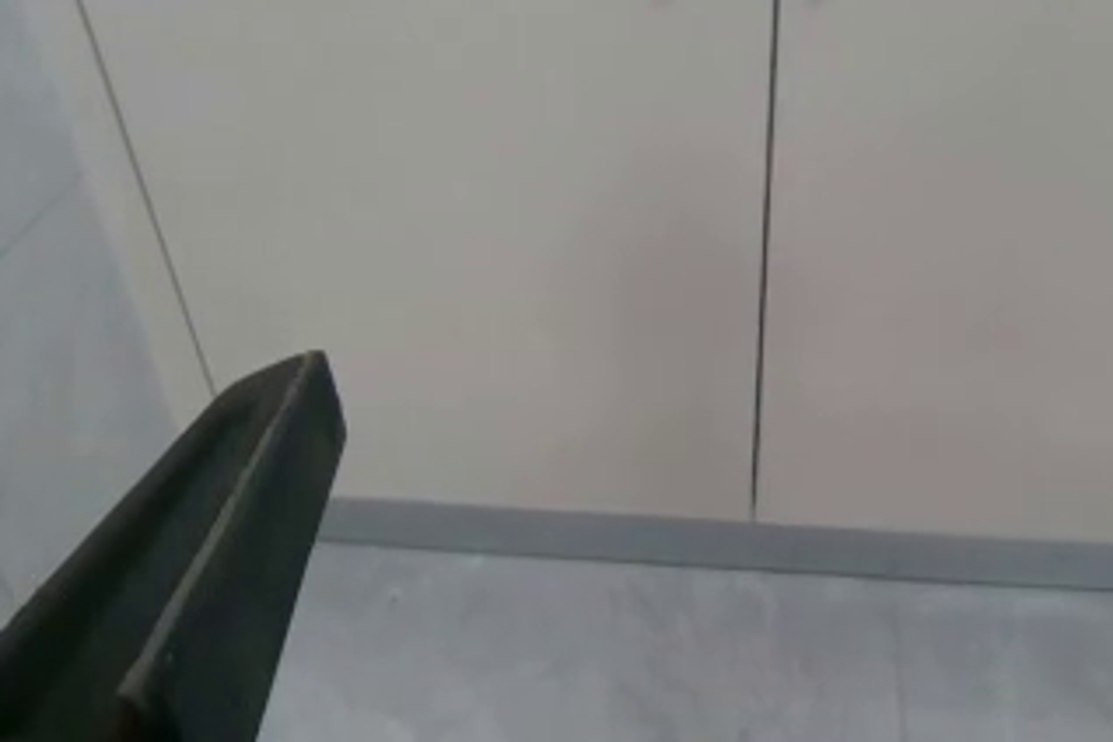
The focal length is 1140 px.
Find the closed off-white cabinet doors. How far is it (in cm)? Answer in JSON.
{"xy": [614, 141], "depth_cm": 66.2}
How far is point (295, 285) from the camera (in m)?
0.74
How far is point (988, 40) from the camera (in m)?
0.60
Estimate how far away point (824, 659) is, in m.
0.90
